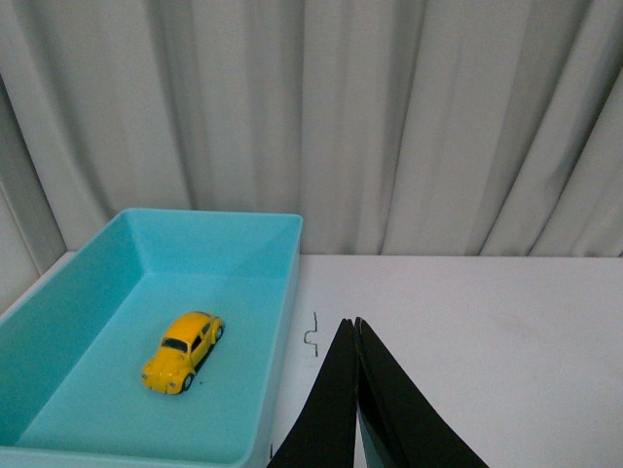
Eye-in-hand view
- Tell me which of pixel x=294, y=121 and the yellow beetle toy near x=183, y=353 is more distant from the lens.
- pixel x=294, y=121
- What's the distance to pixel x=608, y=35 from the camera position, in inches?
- 16.3 in
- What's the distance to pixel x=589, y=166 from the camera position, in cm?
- 49.3 cm
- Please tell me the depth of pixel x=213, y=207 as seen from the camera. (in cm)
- 55.4 cm
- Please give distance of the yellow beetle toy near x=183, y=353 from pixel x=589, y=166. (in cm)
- 53.7 cm
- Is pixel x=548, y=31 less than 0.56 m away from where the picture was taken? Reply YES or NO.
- YES
